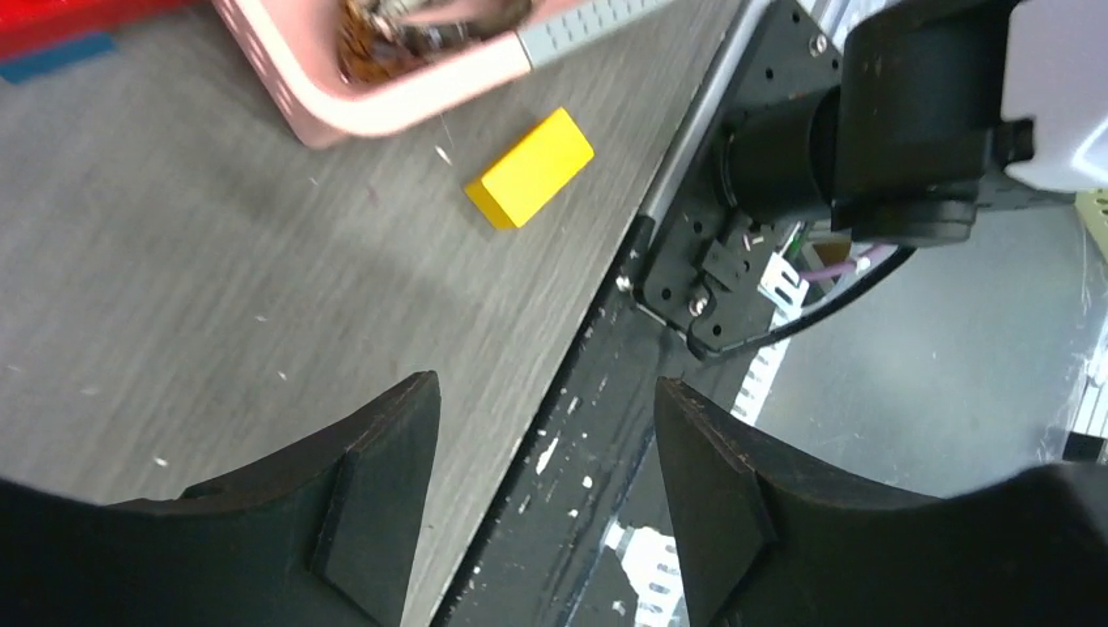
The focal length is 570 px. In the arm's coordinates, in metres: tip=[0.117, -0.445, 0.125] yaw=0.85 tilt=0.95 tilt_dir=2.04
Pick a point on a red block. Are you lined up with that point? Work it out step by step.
Red block: pixel (33, 26)
Where the gripper would land if lowered vertically: (430, 352)
Error right in the picture: about -0.123 m
Error up in the picture: about 0.099 m
Picture right, in the arm's axes = (cos(yaw), sin(yaw)) = (cos(0.85), sin(0.85)) = (0.660, 0.751)
Picture up, in the arm's axes = (-sin(yaw), cos(yaw)) = (-0.751, 0.660)
Move = error right * picture right + error up * picture up = -0.123 * (0.660, 0.751) + 0.099 * (-0.751, 0.660) = (-0.156, -0.027) m
Target = tip + move = (0.117, -0.445) + (-0.156, -0.027) = (-0.039, -0.472) m
Distance to move = sqrt((-0.156)^2 + (-0.027)^2) = 0.158 m
Lined up (within 0.02 m)? 0.158 >= 0.02, so no
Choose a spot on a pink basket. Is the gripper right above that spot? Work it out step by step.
Pink basket: pixel (306, 98)
Where the gripper would land if lowered vertically: (430, 352)
Error right in the picture: about -0.056 m
Error up in the picture: about 0.072 m
Picture right, in the arm's axes = (cos(yaw), sin(yaw)) = (cos(0.85), sin(0.85)) = (0.660, 0.751)
Picture up, in the arm's axes = (-sin(yaw), cos(yaw)) = (-0.751, 0.660)
Move = error right * picture right + error up * picture up = -0.056 * (0.660, 0.751) + 0.072 * (-0.751, 0.660) = (-0.091, 0.005) m
Target = tip + move = (0.117, -0.445) + (-0.091, 0.005) = (0.026, -0.440) m
Distance to move = sqrt((-0.091)^2 + 0.005^2) = 0.091 m
Lined up (within 0.02 m)? 0.091 >= 0.02, so no
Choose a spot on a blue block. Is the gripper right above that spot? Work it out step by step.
Blue block: pixel (29, 65)
Where the gripper would land if lowered vertically: (430, 352)
Error right in the picture: about -0.131 m
Error up in the picture: about 0.096 m
Picture right, in the arm's axes = (cos(yaw), sin(yaw)) = (cos(0.85), sin(0.85)) = (0.660, 0.751)
Picture up, in the arm's axes = (-sin(yaw), cos(yaw)) = (-0.751, 0.660)
Move = error right * picture right + error up * picture up = -0.131 * (0.660, 0.751) + 0.096 * (-0.751, 0.660) = (-0.159, -0.035) m
Target = tip + move = (0.117, -0.445) + (-0.159, -0.035) = (-0.042, -0.480) m
Distance to move = sqrt((-0.159)^2 + (-0.035)^2) = 0.163 m
Lined up (within 0.02 m)? 0.163 >= 0.02, so no
